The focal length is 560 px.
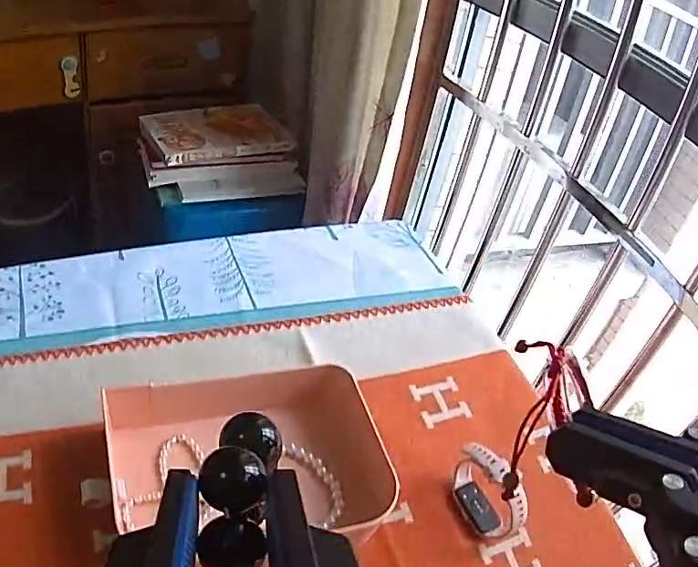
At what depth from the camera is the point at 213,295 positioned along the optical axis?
506 mm

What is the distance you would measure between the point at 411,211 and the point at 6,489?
3.090ft

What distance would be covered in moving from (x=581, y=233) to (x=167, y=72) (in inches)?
33.44

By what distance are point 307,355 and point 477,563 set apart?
222mm

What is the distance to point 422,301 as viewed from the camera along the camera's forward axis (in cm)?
55.9

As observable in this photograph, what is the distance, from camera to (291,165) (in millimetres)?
1007

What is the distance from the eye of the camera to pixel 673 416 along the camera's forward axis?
2.070ft

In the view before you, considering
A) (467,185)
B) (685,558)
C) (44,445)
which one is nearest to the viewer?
(685,558)

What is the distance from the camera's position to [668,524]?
0.130 meters

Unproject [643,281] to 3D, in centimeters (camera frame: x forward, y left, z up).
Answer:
(66.4, -39.0, 1.1)

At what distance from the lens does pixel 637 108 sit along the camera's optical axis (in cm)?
66.3

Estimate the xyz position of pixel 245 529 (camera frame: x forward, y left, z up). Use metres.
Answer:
(0.111, 0.021, -0.053)

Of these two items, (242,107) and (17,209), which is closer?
(242,107)

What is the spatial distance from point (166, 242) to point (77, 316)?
0.524 metres

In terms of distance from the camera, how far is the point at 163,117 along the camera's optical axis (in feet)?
3.244

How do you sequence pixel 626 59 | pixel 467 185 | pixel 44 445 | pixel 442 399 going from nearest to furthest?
pixel 44 445, pixel 442 399, pixel 626 59, pixel 467 185

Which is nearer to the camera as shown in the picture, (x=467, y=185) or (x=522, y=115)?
(x=522, y=115)

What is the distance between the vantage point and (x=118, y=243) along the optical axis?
1.267m

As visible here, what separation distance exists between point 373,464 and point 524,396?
0.192 metres

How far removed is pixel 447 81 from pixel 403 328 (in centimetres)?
62.5

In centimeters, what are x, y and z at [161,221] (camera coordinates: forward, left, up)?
(93.7, 32.4, 11.3)

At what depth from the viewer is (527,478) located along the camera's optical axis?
1.387ft

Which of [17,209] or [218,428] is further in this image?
[17,209]
